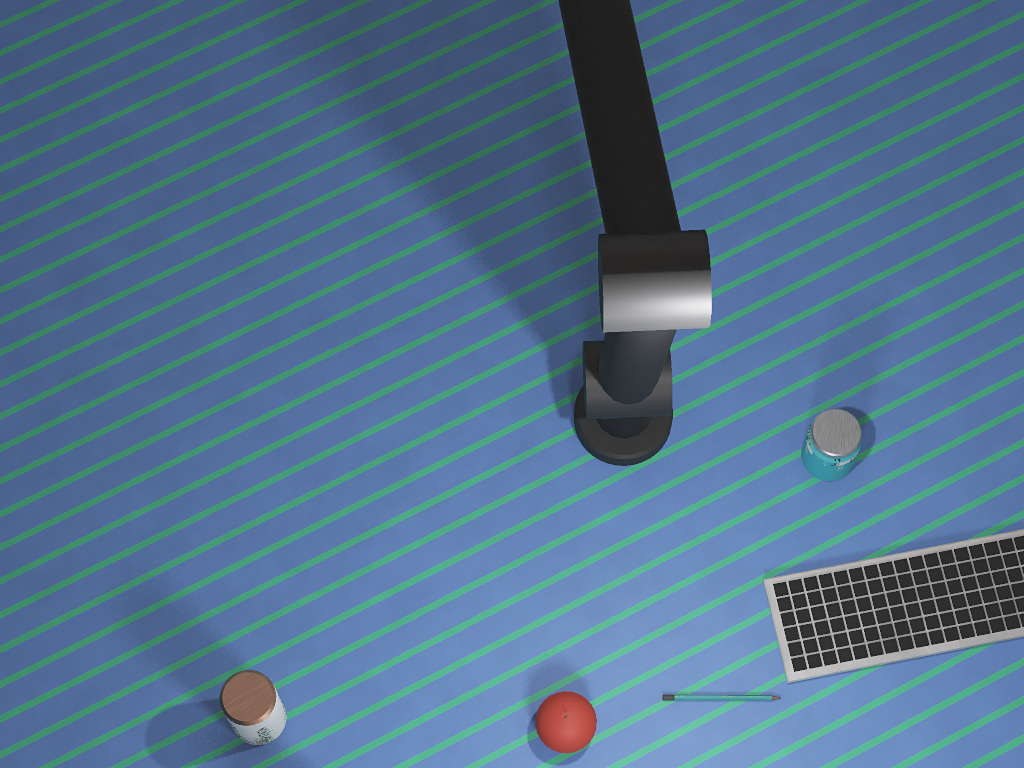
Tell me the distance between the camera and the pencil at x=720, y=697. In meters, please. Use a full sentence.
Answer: The z-distance from the camera to the pencil at x=720, y=697 is 2.78 m.
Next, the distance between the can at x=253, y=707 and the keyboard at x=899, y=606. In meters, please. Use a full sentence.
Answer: A straight line from the can at x=253, y=707 to the keyboard at x=899, y=606 would be 0.79 m long.
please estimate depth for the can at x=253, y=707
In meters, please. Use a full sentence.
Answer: The distance between the lens and the can at x=253, y=707 is 2.66 m.
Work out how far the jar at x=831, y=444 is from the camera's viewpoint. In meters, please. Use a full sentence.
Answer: In camera coordinates, the jar at x=831, y=444 has a depth of 2.79 m.
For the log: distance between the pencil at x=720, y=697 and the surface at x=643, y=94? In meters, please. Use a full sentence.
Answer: Between the pencil at x=720, y=697 and the surface at x=643, y=94, the distance is 0.83 m.
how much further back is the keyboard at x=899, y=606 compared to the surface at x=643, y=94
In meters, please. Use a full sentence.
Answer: With the surface at x=643, y=94 set to zero depth, the keyboard at x=899, y=606 sits at 0.51 m.
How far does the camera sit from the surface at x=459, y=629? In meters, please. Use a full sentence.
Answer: The surface at x=459, y=629 appears at a camera distance of 2.82 m.
